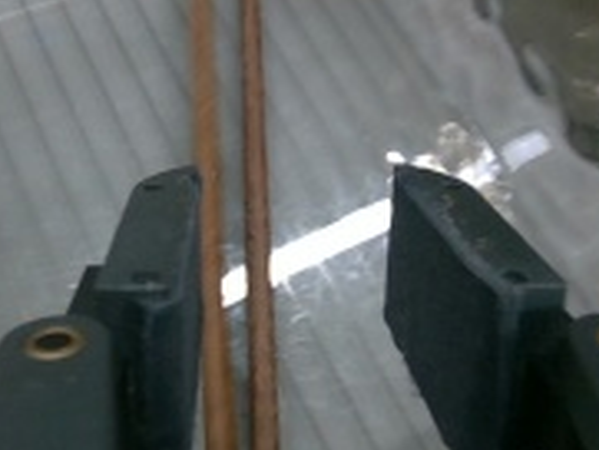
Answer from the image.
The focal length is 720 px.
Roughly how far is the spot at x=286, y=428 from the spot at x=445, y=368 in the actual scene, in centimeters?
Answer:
9.1
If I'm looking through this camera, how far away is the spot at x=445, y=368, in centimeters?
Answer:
9.0
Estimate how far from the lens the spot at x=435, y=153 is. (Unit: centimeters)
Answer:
20.3
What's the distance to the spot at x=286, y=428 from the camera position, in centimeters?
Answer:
17.3
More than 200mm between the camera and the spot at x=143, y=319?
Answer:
no
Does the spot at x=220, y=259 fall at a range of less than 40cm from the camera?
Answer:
yes
